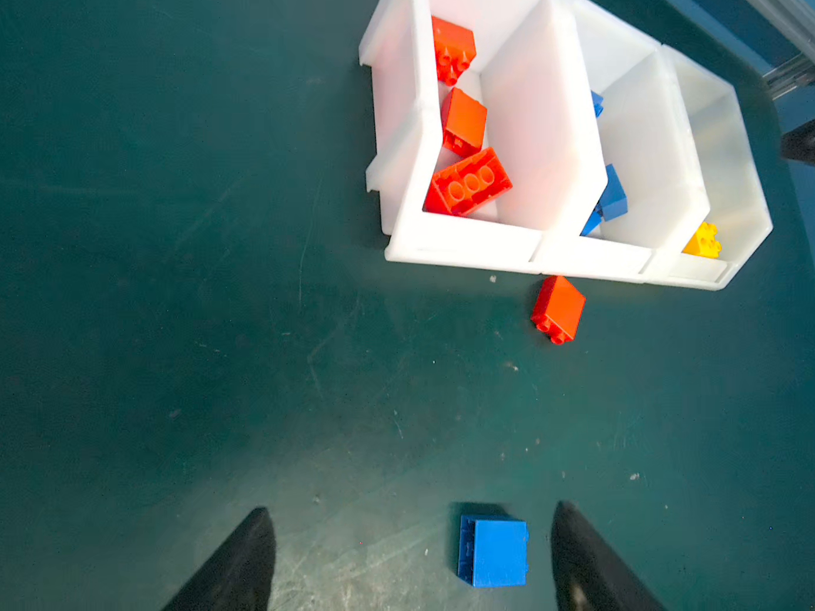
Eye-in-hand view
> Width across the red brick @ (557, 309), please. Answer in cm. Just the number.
3.6
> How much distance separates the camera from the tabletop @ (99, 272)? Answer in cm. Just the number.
17.8
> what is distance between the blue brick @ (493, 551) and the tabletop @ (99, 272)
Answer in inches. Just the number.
9.4
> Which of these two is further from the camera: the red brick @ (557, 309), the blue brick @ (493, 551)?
red brick
